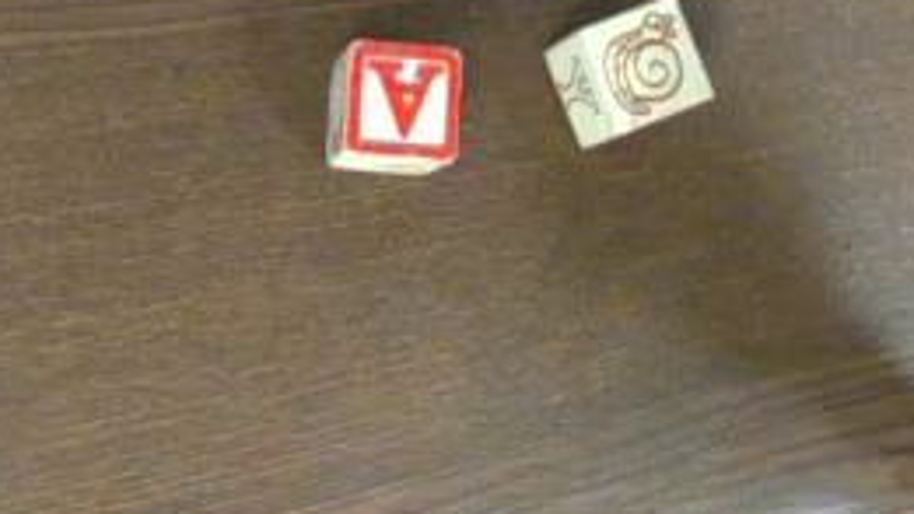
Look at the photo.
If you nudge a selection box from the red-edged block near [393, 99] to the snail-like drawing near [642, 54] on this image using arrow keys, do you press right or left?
right
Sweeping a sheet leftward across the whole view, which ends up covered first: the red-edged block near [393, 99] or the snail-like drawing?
the snail-like drawing
